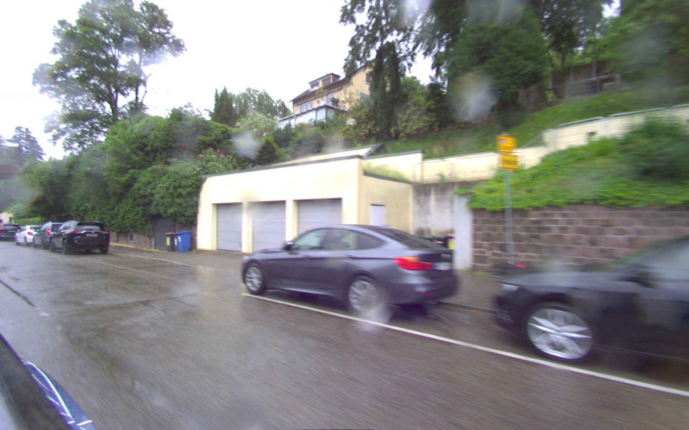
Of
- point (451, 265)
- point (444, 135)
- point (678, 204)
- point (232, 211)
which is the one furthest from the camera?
point (444, 135)

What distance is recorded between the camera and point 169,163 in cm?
2059

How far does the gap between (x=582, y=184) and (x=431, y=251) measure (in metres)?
5.24

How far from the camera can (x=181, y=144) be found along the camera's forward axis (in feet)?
66.3

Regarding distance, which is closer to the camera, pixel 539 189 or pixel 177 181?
pixel 539 189

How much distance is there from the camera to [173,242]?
19.5 m

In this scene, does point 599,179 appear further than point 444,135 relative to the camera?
No

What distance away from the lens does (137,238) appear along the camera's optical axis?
80.0ft

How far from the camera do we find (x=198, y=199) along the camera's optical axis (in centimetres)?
1872

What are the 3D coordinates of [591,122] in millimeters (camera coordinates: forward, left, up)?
(11982, -8444, 2968)

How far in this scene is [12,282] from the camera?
28.4 feet

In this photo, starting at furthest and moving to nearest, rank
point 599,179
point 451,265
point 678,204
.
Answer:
point 599,179 > point 678,204 > point 451,265

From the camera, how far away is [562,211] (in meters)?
8.49

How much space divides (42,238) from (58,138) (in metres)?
15.5

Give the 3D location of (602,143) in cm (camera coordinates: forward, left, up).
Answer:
(979, -721, 188)

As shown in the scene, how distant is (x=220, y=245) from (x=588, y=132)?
16167 mm

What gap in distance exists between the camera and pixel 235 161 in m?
19.6

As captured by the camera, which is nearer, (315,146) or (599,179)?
(599,179)

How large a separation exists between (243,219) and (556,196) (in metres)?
12.3

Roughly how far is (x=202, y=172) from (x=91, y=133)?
2304 centimetres

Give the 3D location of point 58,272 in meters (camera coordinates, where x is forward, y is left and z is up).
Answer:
(10.59, 8.29, -1.69)

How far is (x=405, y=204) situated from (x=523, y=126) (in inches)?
237

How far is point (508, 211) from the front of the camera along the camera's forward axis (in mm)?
9230
